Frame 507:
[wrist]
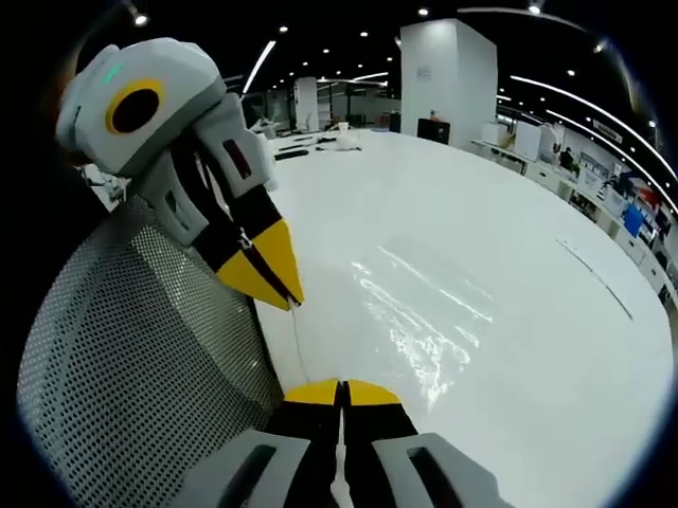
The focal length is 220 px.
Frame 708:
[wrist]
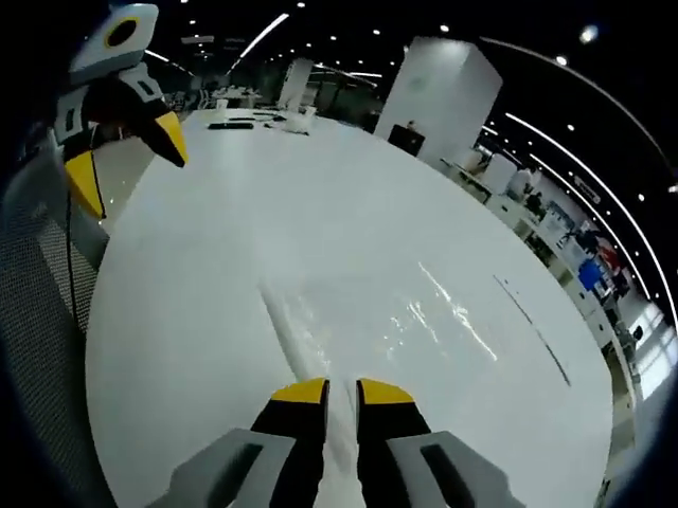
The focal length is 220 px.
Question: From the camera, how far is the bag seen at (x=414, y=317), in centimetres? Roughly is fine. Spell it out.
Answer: twenty-three centimetres

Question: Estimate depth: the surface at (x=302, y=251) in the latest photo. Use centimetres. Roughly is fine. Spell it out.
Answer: twenty-five centimetres

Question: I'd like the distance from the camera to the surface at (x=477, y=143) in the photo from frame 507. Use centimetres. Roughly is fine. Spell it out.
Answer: one hundred ninety centimetres

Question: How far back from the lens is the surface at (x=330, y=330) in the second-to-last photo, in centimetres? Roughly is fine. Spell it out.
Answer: twenty centimetres

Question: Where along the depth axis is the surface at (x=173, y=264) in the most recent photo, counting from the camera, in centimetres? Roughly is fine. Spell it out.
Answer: eighteen centimetres

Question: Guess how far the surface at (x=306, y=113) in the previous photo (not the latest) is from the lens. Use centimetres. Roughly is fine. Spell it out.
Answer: four hundred sixty-one centimetres

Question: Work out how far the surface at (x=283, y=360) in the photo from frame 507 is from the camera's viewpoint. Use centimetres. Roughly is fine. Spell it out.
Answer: eighteen centimetres

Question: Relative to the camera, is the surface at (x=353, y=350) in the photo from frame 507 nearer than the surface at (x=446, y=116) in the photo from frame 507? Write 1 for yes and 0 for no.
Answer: 1

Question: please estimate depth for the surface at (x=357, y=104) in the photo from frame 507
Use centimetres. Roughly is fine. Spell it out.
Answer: four hundred forty-four centimetres

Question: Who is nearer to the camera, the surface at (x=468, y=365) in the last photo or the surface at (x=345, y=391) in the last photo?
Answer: the surface at (x=345, y=391) in the last photo

